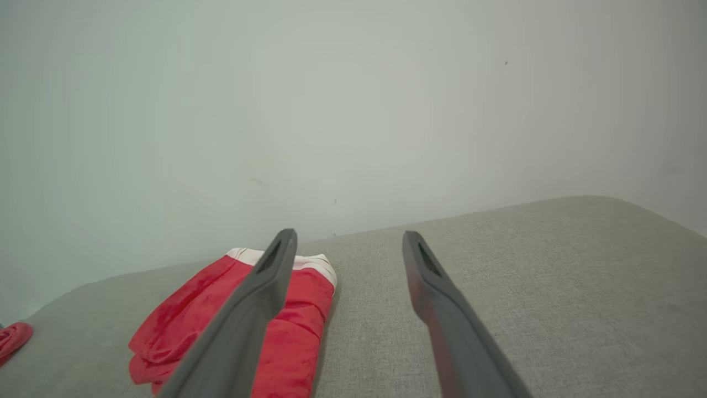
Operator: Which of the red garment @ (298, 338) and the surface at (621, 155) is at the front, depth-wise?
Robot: Comparing the red garment @ (298, 338) and the surface at (621, 155), the smaller distance from the camera belongs to the red garment @ (298, 338).
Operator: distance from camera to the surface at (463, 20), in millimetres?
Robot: The surface at (463, 20) is at a depth of 472 mm.
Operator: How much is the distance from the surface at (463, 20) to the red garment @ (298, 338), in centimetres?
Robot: Straight-line distance, the surface at (463, 20) to the red garment @ (298, 338): 55.3 cm.
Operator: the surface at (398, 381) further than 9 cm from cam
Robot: yes
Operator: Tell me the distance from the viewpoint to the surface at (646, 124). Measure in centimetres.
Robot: From the viewpoint of this photo, the surface at (646, 124) is 51.4 cm away.
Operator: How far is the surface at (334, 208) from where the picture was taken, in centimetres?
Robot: The camera is separated from the surface at (334, 208) by 63.6 cm.
